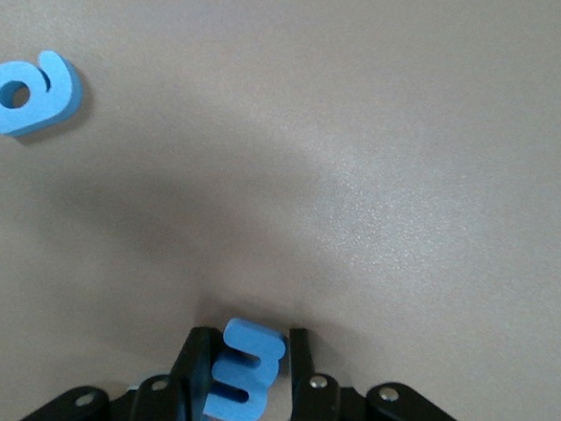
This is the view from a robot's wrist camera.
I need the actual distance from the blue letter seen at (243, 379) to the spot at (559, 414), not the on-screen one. 12.7 cm
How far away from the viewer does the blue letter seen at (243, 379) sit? 14.5 cm
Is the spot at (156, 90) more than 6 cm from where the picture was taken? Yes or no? yes
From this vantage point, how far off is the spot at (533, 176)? 15.6 cm
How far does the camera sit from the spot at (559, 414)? 16.2 cm
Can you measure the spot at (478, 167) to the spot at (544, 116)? 3.2 cm
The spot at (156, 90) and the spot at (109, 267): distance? 6.9 cm
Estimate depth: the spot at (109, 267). 15.2 cm
